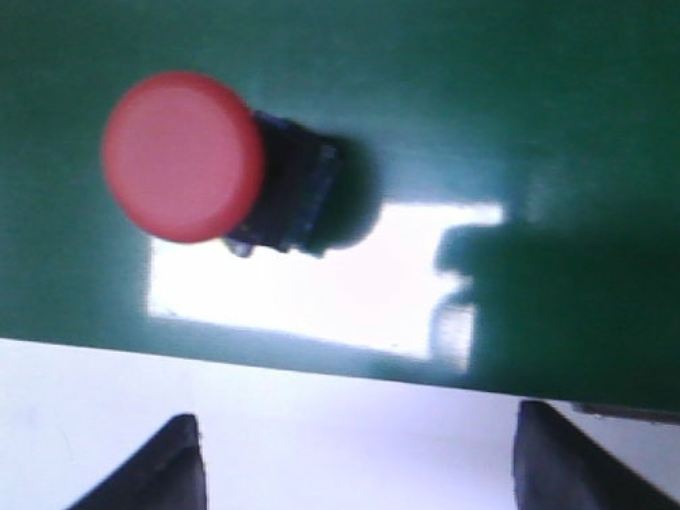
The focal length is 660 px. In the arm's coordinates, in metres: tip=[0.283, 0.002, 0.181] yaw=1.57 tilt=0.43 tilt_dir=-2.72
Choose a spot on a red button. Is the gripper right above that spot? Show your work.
Red button: at (181, 146)
Going straight down, the gripper lands at: (423, 385)
Offset right in the picture ≈ -0.047 m
Offset up in the picture ≈ 0.064 m
Picture right, in the arm's axes = (cos(yaw), sin(yaw)) = (cos(1.57), sin(1.57)) = (0.001, 1.000)
Picture up, in the arm's axes = (-sin(yaw), cos(yaw)) = (-1.000, 0.001)
Move = offset right · picture right + offset up · picture up = -0.047 · (0.001, 1.000) + 0.064 · (-1.000, 0.001) = (-0.064, -0.047) m
Target = tip + move = (0.283, 0.002) + (-0.064, -0.047) = (0.219, -0.045) m
Length of the move = √((-0.064)² + (-0.047)²) = 0.079 m
Lined up (within 0.02 m)? 0.079 ≥ 0.02, so no
